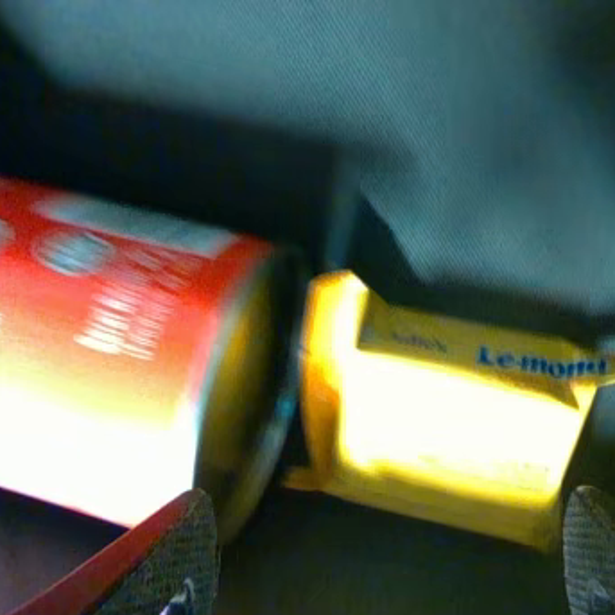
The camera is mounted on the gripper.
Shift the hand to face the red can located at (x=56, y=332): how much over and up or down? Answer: The move is 5.9 centimetres to the left and 2.5 centimetres up.
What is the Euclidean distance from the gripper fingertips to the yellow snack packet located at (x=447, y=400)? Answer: I estimate 4.4 centimetres.
